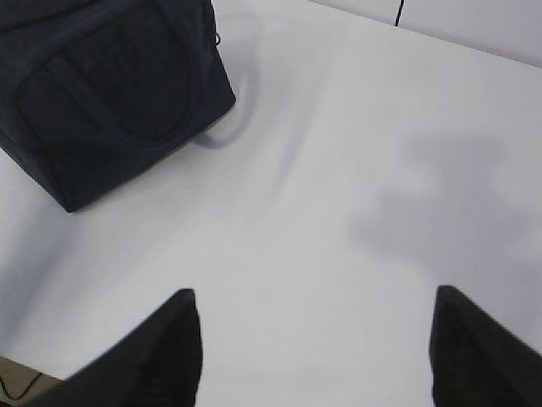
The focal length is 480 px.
The range from the camera to the lunch bag located at [110, 89] is 43.1 cm.
To be in line with the lunch bag located at [110, 89], the fingertips should slide 17.3 cm left.
